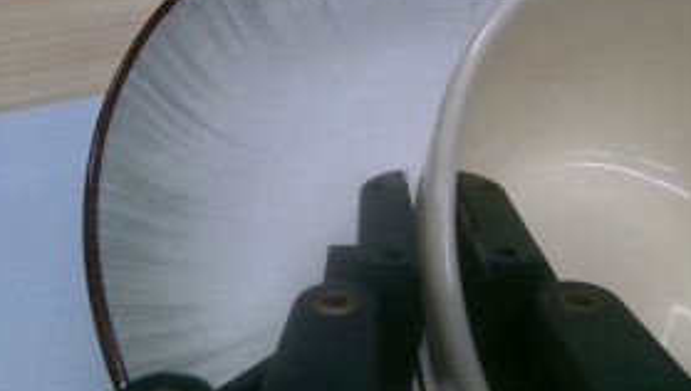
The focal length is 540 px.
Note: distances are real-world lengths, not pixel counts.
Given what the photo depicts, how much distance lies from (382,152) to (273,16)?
4.5 cm

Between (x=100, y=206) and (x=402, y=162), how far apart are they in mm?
77

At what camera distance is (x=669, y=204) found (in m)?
0.124

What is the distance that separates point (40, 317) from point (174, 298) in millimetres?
34

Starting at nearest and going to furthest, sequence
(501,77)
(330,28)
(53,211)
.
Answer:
1. (501,77)
2. (53,211)
3. (330,28)

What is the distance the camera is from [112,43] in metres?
0.173

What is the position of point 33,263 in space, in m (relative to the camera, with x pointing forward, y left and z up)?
(0.122, 0.068, -0.015)

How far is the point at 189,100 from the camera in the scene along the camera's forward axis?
122 mm

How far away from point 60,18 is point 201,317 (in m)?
0.119

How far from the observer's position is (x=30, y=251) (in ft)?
0.402

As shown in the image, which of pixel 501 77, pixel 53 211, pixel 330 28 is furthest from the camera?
pixel 330 28

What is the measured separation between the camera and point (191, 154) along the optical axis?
0.398 ft

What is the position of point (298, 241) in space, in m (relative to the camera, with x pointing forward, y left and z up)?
(0.130, 0.011, -0.011)

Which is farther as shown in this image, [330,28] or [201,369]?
[330,28]

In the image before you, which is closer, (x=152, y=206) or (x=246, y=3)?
(x=152, y=206)

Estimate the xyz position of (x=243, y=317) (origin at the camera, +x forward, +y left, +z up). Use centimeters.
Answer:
(11.6, 2.1, -2.6)

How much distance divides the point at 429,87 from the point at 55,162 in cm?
9.9

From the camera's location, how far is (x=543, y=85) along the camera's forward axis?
11.2cm

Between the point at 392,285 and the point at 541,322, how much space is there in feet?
0.065

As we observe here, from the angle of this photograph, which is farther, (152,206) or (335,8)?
(335,8)

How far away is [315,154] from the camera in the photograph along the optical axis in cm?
14.0

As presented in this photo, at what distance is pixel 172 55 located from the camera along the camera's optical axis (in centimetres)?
11.8

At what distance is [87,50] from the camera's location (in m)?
0.170
